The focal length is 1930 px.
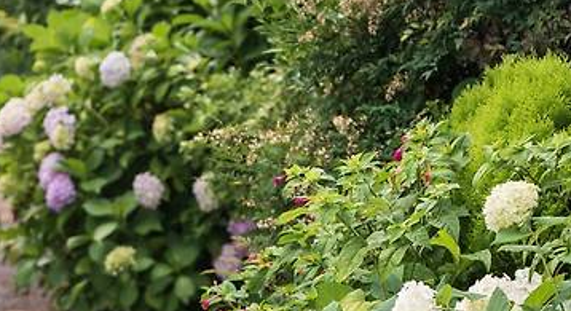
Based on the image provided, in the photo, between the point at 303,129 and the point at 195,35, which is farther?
the point at 195,35

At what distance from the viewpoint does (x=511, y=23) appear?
19.9 ft

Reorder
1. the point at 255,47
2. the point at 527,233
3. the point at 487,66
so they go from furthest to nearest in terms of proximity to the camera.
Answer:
the point at 255,47 > the point at 487,66 > the point at 527,233

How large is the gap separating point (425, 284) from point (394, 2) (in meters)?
2.31

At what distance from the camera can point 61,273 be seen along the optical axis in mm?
9022

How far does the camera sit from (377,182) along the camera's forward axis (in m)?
4.85

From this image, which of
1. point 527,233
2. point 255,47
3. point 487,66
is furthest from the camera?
point 255,47

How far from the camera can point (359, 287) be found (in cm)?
460

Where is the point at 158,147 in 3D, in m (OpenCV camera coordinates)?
(-0.57, -0.04, 8.73)

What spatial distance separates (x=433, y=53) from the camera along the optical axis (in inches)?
242

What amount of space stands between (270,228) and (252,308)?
2.09 meters

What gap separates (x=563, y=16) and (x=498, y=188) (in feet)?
5.85

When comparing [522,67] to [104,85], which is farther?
[104,85]

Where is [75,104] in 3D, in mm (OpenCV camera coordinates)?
(-966, -235, 8867)

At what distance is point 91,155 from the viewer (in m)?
8.83

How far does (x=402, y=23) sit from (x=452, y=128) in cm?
121

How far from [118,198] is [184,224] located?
32cm

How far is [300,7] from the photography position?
662 cm

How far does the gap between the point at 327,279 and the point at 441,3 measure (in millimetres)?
1889

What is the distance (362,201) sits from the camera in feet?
15.5

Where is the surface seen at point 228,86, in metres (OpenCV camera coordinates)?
(-0.24, -0.29, 8.08)

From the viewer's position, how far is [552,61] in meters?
5.10

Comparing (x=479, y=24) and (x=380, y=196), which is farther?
(x=479, y=24)
